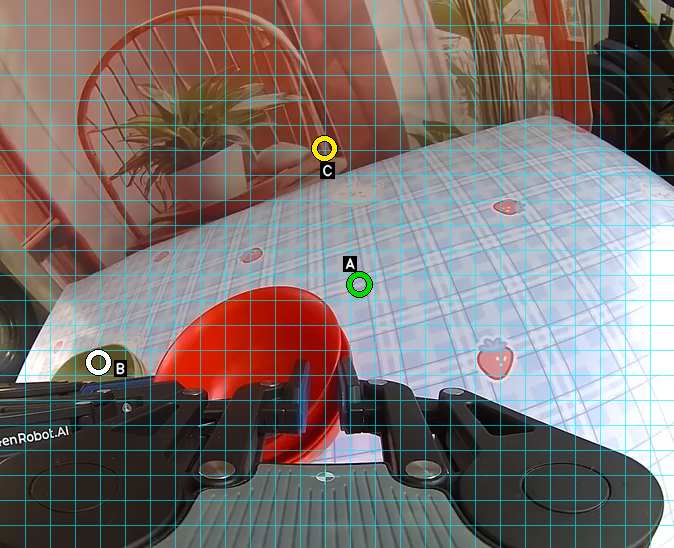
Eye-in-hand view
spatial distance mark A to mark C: 0.34 m.
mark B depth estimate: 0.28 m.
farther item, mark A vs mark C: Mark C.
